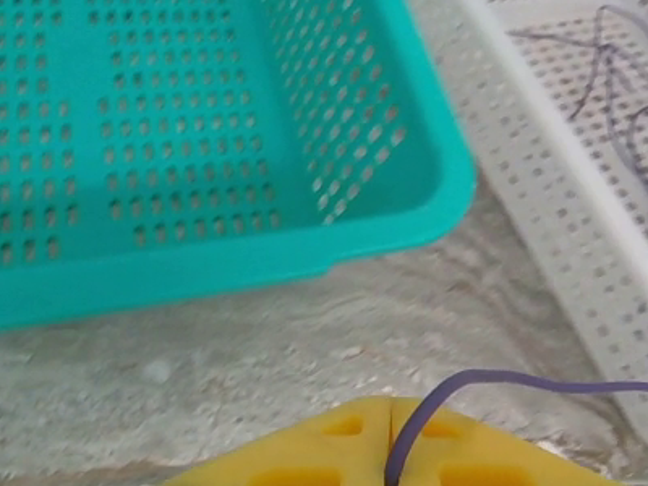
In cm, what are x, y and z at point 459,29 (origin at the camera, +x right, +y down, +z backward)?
(6.5, -10.3, -29.6)

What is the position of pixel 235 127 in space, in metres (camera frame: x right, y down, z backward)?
(-0.046, -0.061, -0.333)

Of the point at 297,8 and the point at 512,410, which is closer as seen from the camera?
the point at 512,410

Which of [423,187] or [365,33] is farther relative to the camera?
[365,33]

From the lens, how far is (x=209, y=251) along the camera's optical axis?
0.19 m

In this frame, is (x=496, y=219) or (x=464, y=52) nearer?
(x=464, y=52)

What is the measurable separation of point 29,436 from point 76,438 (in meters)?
0.02

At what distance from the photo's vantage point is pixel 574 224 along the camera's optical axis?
10.16 inches

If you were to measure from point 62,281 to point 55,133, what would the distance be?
0.524 ft

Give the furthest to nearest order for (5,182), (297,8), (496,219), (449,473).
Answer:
(496,219) → (297,8) → (5,182) → (449,473)

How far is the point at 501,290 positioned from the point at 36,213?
22.4cm

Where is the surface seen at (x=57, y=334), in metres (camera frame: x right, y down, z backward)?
(-0.109, 0.037, -0.275)

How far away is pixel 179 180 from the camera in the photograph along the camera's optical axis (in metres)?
0.31

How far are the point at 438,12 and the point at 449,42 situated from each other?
0.02 m

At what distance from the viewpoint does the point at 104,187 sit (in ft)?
1.00

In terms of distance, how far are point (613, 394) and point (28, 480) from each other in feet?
0.84

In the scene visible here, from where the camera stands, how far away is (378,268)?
317mm

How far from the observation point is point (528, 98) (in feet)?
0.80

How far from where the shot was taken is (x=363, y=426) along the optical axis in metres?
0.08

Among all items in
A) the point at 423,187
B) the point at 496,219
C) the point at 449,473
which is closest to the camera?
the point at 449,473

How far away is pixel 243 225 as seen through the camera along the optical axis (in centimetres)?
31.0

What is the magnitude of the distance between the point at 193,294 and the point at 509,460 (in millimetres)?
126

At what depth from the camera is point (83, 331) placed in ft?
0.91
